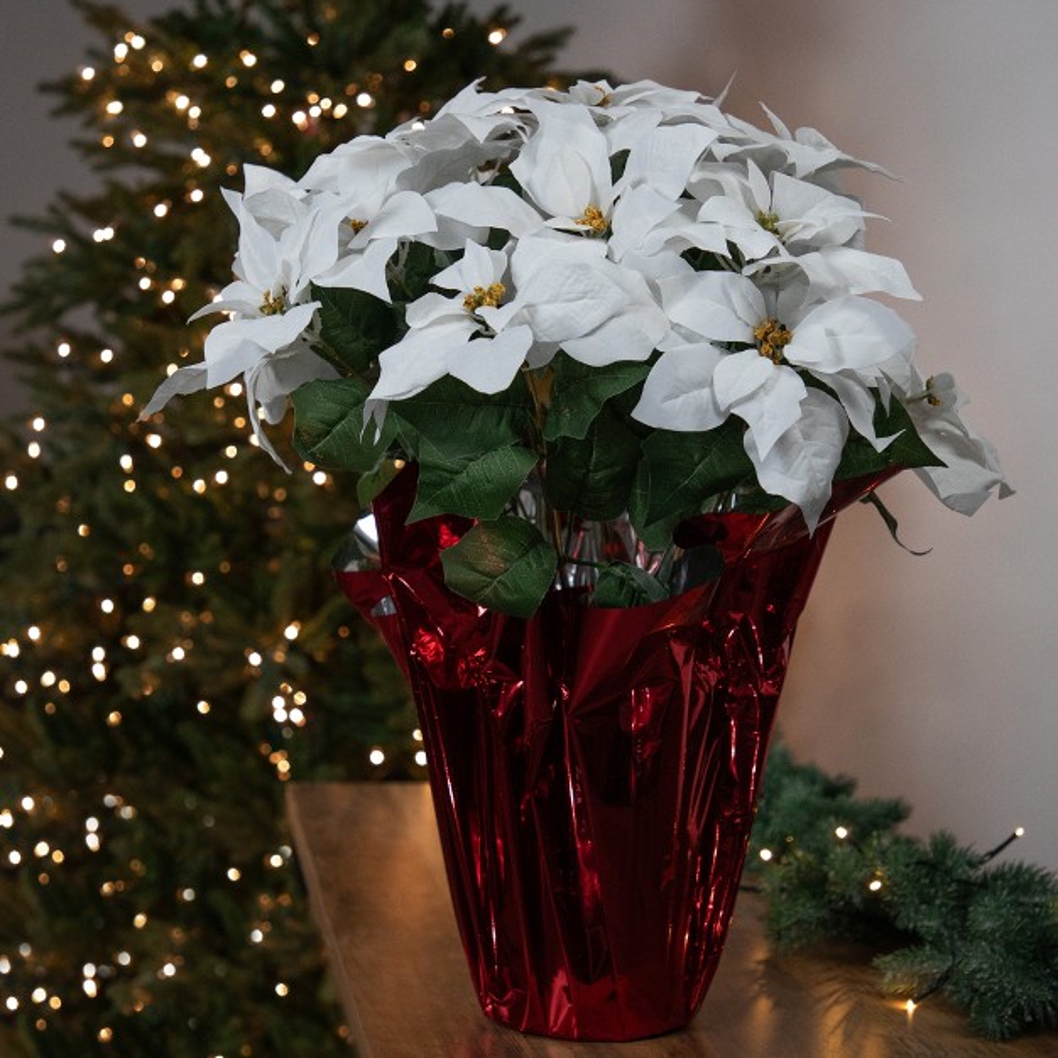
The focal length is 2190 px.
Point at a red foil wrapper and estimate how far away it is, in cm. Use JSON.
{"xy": [597, 763], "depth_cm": 111.8}
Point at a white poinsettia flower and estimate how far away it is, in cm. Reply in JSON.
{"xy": [776, 354], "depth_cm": 100.8}
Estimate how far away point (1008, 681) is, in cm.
162.0
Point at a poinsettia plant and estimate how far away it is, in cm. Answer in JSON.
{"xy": [583, 325], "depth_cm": 99.5}
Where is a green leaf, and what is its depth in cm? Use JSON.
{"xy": [462, 418], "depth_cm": 102.9}
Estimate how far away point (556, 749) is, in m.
1.126
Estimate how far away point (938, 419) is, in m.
1.130
